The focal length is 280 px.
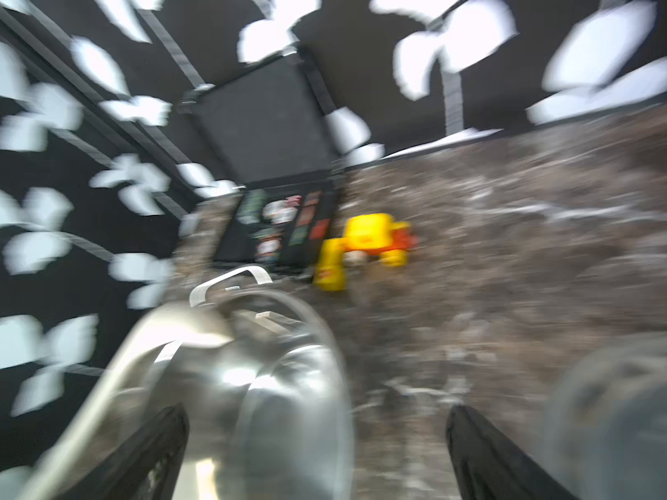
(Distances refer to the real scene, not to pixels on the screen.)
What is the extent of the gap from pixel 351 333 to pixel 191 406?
222 millimetres

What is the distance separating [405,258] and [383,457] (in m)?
0.24

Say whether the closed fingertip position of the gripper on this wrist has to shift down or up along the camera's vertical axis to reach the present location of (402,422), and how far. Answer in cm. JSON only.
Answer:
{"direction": "down", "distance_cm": 13.6}

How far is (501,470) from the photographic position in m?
0.07

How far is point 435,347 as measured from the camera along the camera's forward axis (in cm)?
35.6

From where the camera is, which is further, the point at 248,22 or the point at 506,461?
the point at 248,22

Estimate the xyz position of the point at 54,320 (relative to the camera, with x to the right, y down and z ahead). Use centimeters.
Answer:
(-60.4, 14.2, 55.6)

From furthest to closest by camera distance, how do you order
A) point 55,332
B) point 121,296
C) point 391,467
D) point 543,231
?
point 121,296 > point 55,332 > point 543,231 > point 391,467

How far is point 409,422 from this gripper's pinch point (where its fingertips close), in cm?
28.5

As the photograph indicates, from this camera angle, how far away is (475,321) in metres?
0.35

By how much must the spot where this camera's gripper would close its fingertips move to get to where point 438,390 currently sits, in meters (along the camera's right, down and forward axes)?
(0.127, 0.099, 0.238)

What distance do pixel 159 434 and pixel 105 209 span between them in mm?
781

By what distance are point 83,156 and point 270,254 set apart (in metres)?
0.51

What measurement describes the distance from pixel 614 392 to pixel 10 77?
40.31 inches

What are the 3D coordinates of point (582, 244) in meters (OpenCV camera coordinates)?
(0.283, -0.006, 0.344)

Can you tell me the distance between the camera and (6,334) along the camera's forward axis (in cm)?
49.1

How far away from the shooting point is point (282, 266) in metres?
0.50

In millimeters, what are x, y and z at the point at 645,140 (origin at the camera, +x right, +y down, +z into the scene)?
(375, -124, 372)

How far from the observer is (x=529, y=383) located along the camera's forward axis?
0.987 ft

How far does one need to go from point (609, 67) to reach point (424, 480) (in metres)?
0.53

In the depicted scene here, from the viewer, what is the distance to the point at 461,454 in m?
0.09

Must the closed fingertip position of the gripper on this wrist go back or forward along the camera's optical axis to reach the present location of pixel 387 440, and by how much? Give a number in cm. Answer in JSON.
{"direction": "forward", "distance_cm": 23.4}

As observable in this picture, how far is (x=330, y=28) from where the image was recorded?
424mm

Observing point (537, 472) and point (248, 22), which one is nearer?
point (537, 472)

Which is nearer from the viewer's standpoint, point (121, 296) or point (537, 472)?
point (537, 472)

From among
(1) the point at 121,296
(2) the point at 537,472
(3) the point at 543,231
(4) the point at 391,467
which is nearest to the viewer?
(2) the point at 537,472

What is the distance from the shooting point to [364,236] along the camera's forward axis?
0.42 metres
